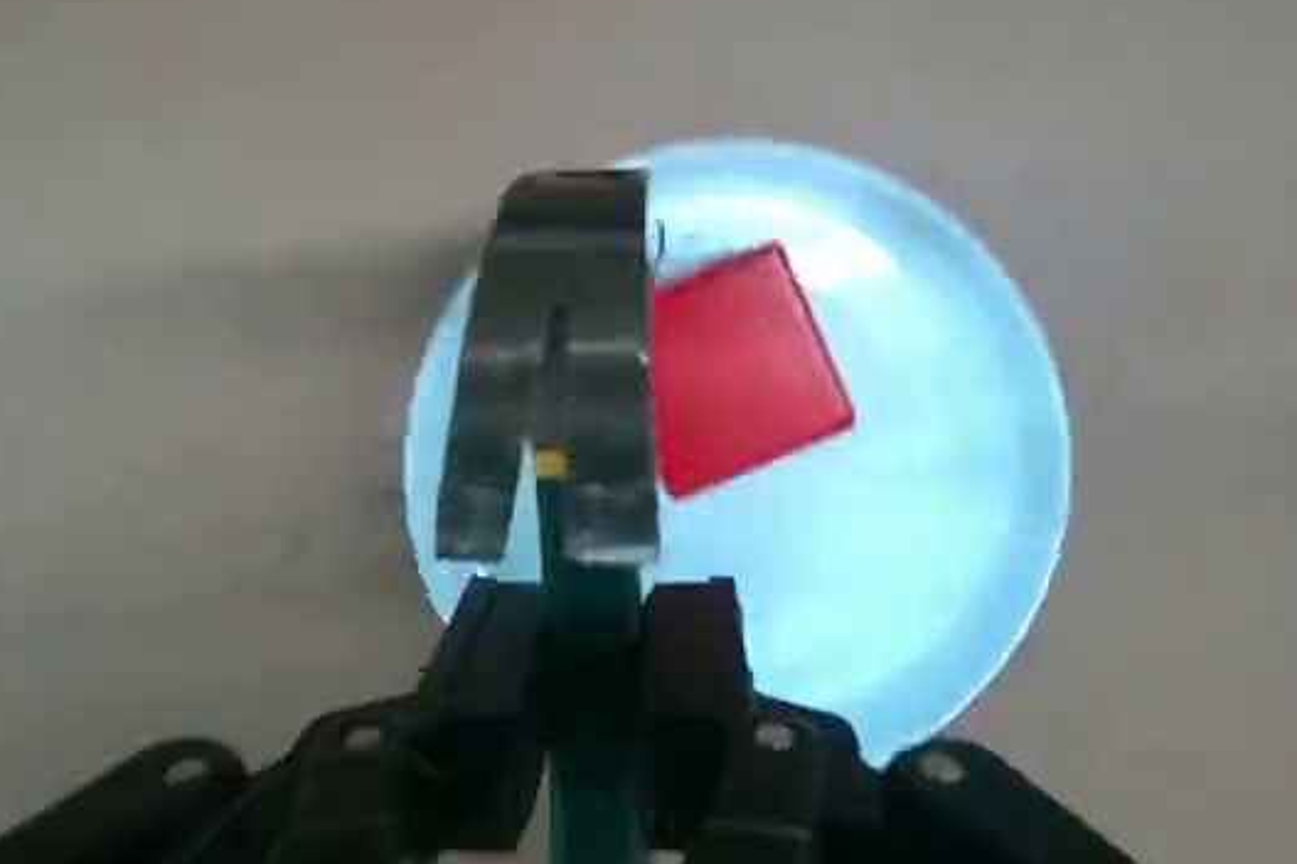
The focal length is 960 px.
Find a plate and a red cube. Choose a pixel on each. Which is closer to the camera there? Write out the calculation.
Plate: at (948, 540), depth ≈ 27.8 cm
Red cube: at (742, 368), depth ≈ 22.8 cm
Compare the depths: 22.8 < 27.8
Closer: red cube
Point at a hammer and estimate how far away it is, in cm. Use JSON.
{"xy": [557, 392], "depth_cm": 11.3}
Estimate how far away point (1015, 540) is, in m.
0.274
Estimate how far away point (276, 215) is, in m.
0.277
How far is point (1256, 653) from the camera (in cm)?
28.6
